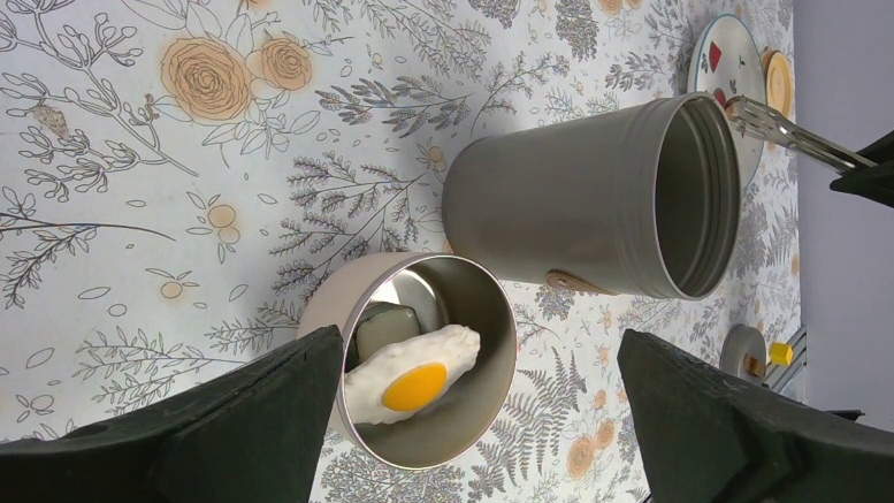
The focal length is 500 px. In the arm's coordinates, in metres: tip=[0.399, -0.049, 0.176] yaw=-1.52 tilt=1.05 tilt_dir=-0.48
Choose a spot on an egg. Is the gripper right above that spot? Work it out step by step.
Egg: at (411, 371)
Spot straight below the gripper: (287, 308)
Offset right in the image: about 0.047 m
Offset up in the image: about -0.033 m
Image right, in the arm's axes = (cos(yaw), sin(yaw)) = (cos(-1.52), sin(-1.52)) = (0.051, -0.999)
Image up, in the arm's axes = (-sin(yaw), cos(yaw)) = (0.999, 0.051)
Move = offset right * image right + offset up * image up = 0.047 * (0.051, -0.999) + (-0.033) * (0.999, 0.051) = (-0.031, -0.049) m
Goal = tip + move = (0.399, -0.049) + (-0.031, -0.049) = (0.368, -0.098) m
Length of the move = sqrt((-0.031)^2 + (-0.049)^2) = 0.058 m
Lined up (within 0.02 m)? 0.058 >= 0.02, so no
